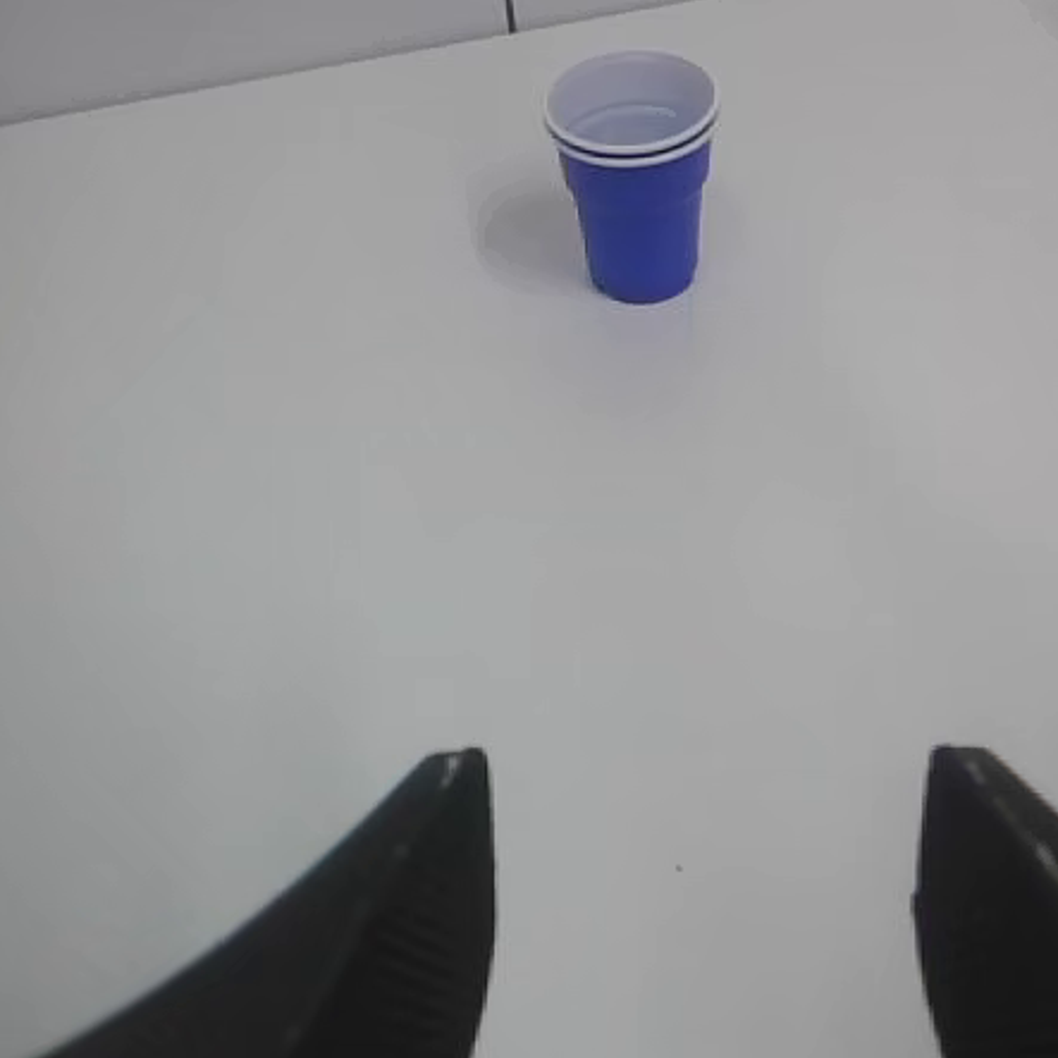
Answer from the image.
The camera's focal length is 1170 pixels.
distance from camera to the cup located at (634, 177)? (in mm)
about 469 millimeters
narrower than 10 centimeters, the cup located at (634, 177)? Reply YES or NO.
YES
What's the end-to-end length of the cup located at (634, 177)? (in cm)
about 10.6 centimeters
